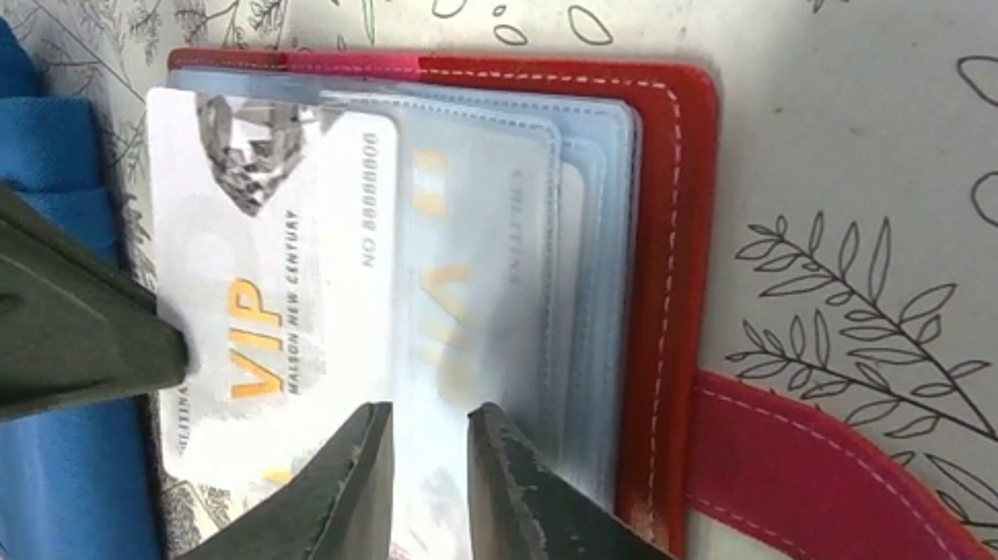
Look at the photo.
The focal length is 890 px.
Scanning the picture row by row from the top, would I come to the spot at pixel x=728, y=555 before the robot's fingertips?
no
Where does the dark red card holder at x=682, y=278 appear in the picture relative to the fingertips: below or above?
above
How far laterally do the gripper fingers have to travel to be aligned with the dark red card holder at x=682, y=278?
3.4 cm to the right
